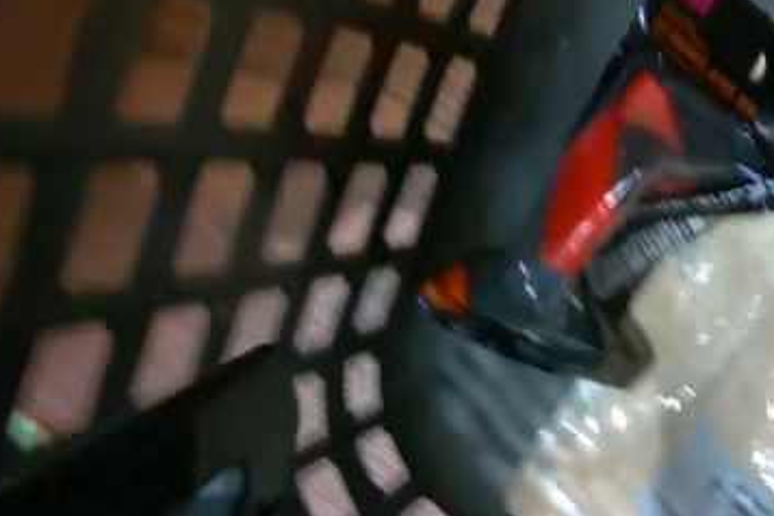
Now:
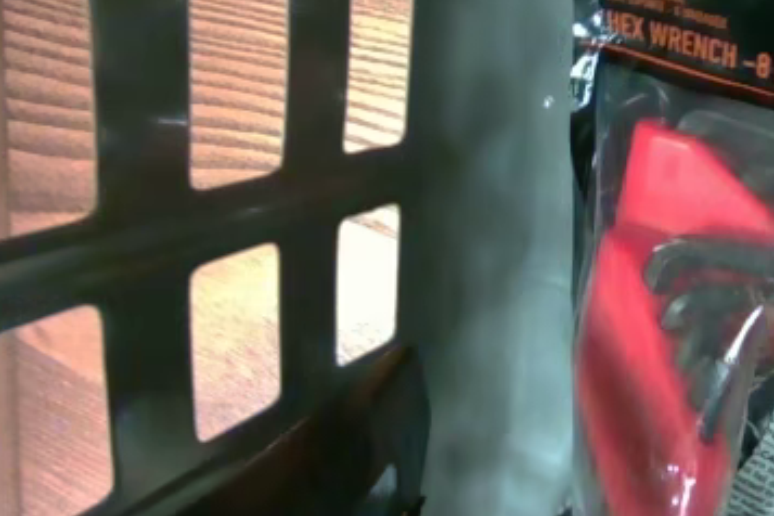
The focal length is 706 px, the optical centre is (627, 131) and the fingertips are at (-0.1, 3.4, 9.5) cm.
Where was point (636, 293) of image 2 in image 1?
[609, 141]
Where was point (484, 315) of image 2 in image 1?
[493, 154]
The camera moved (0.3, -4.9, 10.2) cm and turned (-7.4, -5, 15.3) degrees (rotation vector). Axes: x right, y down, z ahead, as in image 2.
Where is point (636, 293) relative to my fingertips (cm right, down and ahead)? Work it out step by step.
Same point in image 1: (609, 141)
Lens distortion: small
Corrected for the turn = (609, 141) rotated by (7.4, 5, -15.3) degrees = (661, 47)
Disparity in y = 47 − 293 = -246 px
Pixels from centre = 47 − 131 = -84 px
Depth = (focal length × move down − pixels from centre × move ahead) / disparity = (706 × (-4.9) − (-84) × 10.2) / (-246) = (-3459.4 − (-856.8)) / (-246) = -2602.6 / (-246) = 10.6 cm
Right of the camera = (x − centre x) × depth / focal length = (636 − 627) × 10.6 / 706 = 0.1 cm
Down from the camera = (y − centre y) × depth / focal length = (293 − 131) × 10.6 / 706 = 2.4 cm
From the fingertips = (right, down, depth) − fingertips = (0.1, 2.4, 10.6) − (-0.1, 3.4, 9.5) = (0.2, -1.0, 1.1) cm
Between the fingers? maybe
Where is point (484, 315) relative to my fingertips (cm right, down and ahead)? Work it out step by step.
Same point in image 1: (493, 154)
Lens distortion: small
Corrected for the turn = (493, 154) rotated by (7.4, 5, -15.3) degrees = (554, 90)
Disparity in y = 90 − 315 = -225 px
Pixels from centre = 90 − 131 = -41 px
Depth = (focal length × move down − pixels from centre × move ahead) / disparity = (706 × (-4.9) − (-41) × 10.2) / (-225) = (-3459.4 − (-418.2)) / (-225) = -3041.2 / (-225) = 13.5 cm
Right of the camera = (x − centre x) × depth / focal length = (484 − 627) × 13.5 / 706 = -2.7 cm
Down from the camera = (y − centre y) × depth / focal length = (315 − 131) × 13.5 / 706 = 3.5 cm
From the fingertips = (right, down, depth) − fingertips = (-2.7, 3.5, 13.5) − (-0.1, 3.4, 9.5) = (-2.6, 0.1, 4.0) cm
Between the fingers? no
